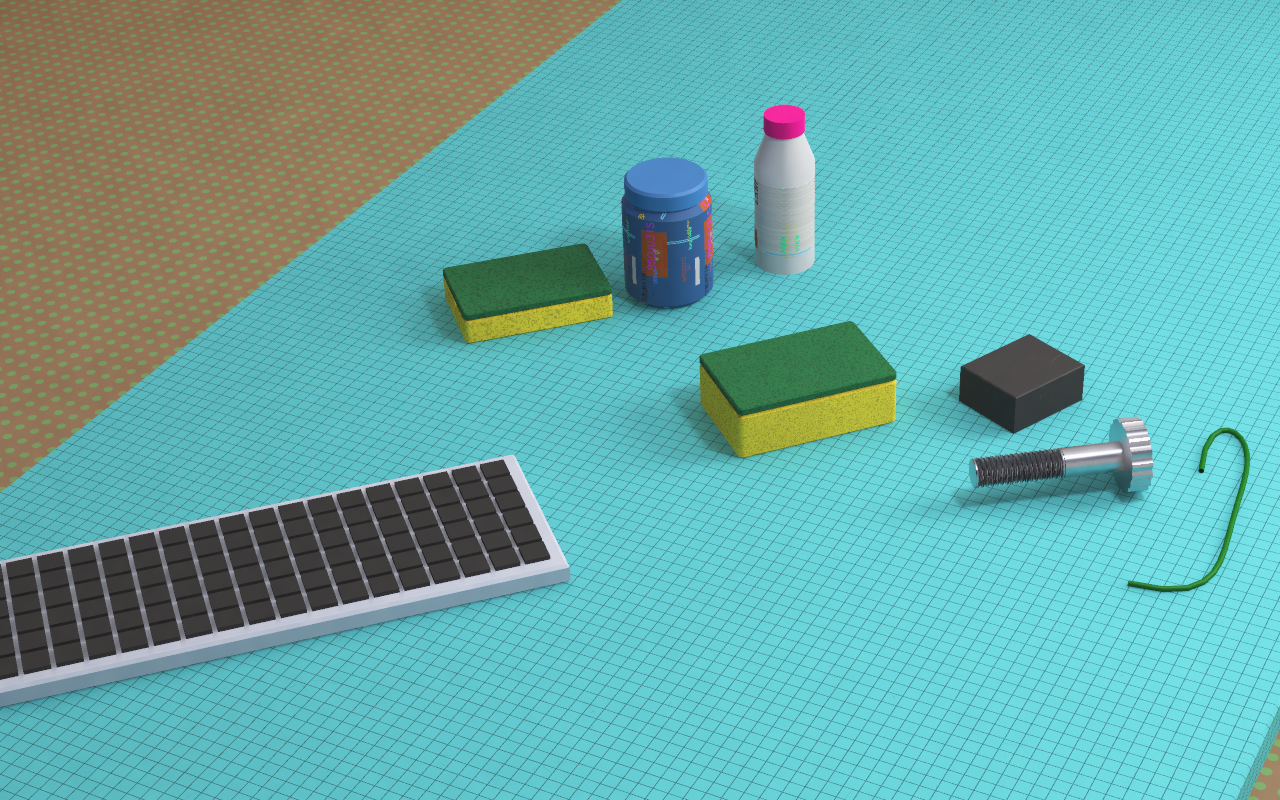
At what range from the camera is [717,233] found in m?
1.835

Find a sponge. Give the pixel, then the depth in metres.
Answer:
[527,293], 1.719 metres

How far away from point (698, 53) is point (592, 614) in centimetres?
79.4

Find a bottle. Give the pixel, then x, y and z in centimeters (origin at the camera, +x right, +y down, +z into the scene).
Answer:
[784, 194], at (10.5, -15.0, 174.2)

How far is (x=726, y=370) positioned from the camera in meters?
1.596

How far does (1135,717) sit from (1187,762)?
0.146ft

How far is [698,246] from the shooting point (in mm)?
1718

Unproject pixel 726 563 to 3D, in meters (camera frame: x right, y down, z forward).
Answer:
(0.054, 0.102, 1.485)

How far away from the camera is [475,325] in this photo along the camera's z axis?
170.4 centimetres

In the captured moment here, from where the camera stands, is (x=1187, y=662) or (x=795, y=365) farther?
(x=795, y=365)

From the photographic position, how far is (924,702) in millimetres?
1368

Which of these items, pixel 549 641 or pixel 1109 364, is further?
pixel 1109 364

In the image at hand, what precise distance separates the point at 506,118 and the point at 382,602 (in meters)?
0.676

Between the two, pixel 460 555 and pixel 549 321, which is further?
pixel 549 321

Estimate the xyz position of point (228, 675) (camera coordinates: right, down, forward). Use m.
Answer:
(-0.243, 0.163, 1.411)

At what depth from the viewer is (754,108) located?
2012mm

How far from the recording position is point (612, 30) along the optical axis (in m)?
2.154

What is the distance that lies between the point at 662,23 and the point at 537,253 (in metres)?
0.469

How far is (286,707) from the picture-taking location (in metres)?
1.385
